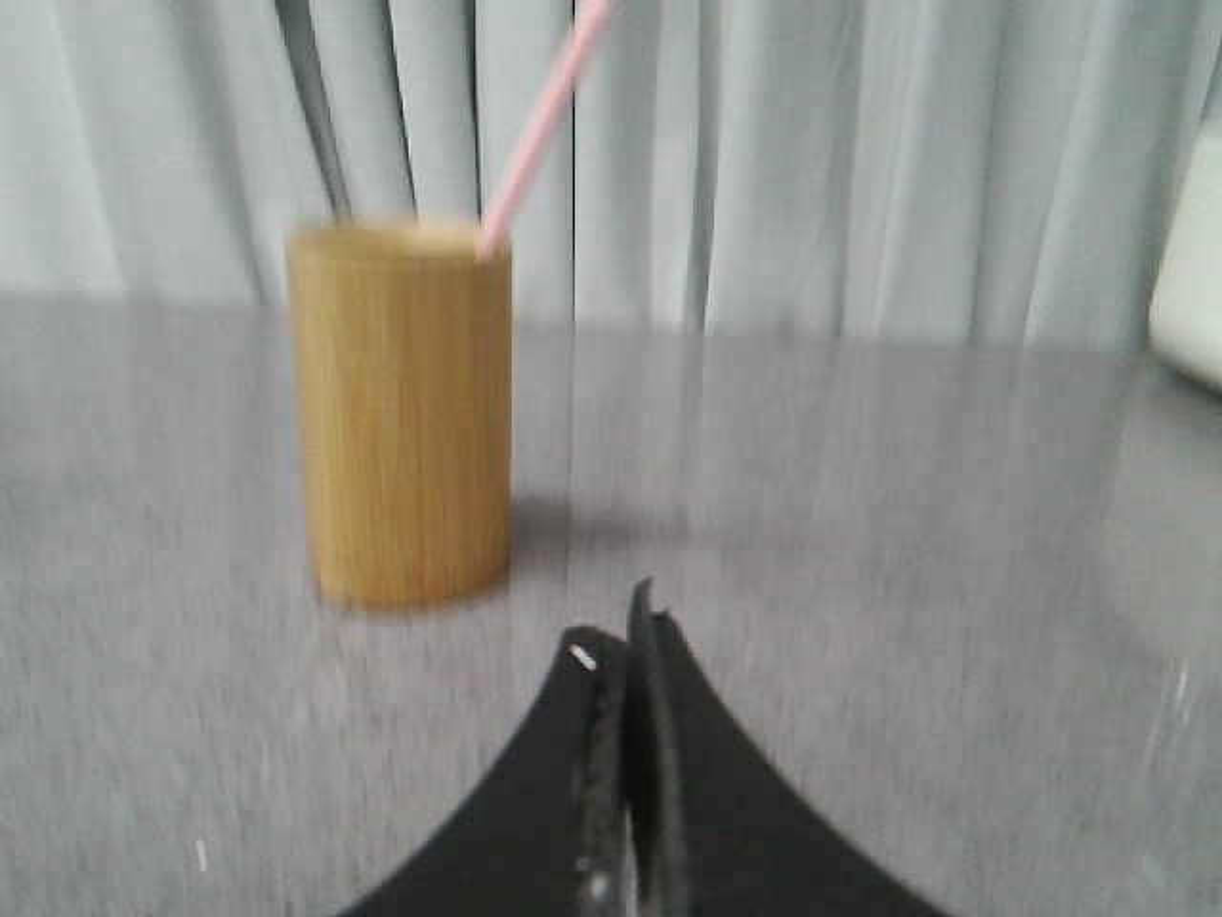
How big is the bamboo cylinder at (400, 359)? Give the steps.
Actual span ≈ 15.1 cm
Endpoints: (400, 224), (400, 604)
Span in pixels = 604 - 224 = 380 px
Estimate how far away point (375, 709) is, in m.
0.30
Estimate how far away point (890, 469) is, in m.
0.51
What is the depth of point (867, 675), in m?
0.33
